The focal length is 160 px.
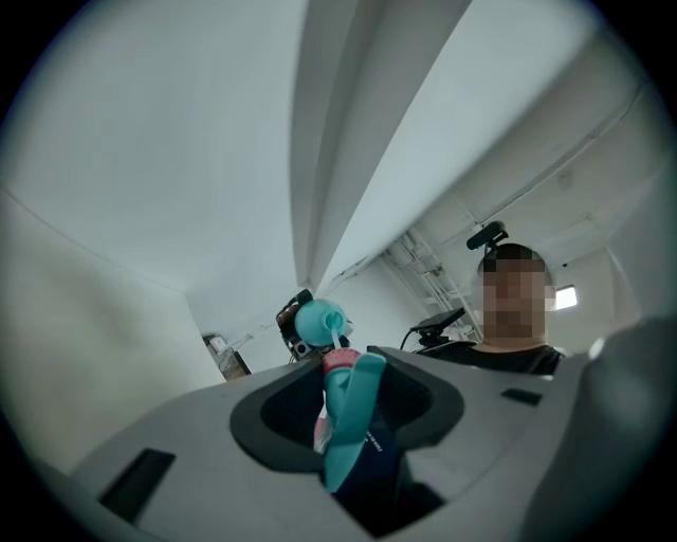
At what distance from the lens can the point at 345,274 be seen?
2.262 metres

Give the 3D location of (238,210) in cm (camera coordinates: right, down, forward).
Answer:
(-29.3, -16.8, 38.9)

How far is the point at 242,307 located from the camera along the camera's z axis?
3.686ft

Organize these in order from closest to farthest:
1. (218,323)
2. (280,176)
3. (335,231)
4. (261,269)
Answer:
(280,176)
(335,231)
(261,269)
(218,323)

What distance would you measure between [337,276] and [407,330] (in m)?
1.710

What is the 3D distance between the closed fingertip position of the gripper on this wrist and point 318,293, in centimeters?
198.2

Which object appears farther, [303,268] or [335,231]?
[303,268]

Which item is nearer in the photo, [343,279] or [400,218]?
[400,218]

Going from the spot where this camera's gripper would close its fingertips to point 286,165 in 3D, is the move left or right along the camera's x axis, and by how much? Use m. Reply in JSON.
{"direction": "left", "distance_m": 0.157}

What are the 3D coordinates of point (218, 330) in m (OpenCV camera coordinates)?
(-1.130, 0.557, 1.189)

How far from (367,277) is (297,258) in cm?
193.1

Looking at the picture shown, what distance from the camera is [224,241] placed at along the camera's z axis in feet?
1.489

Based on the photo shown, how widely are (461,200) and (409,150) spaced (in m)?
1.527

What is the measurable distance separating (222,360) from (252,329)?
1056 mm

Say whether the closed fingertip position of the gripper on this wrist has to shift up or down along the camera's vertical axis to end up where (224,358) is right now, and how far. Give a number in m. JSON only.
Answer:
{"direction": "down", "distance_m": 0.705}

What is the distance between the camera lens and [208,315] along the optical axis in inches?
33.21

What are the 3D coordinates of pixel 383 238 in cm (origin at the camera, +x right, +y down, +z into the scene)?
(37.9, -28.9, 144.3)

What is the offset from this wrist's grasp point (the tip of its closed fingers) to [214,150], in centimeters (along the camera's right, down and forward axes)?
(-25.3, -28.1, 10.3)

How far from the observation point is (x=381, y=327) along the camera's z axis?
100.96 inches

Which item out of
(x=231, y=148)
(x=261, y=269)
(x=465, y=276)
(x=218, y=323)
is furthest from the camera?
(x=465, y=276)

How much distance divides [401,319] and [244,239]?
2.793m

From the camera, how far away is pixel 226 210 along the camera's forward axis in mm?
359

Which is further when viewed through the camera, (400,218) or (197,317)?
(400,218)

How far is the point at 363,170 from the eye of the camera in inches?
15.08

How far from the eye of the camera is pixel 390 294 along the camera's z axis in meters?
2.809

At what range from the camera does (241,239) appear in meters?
0.504

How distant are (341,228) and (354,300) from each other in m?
2.084
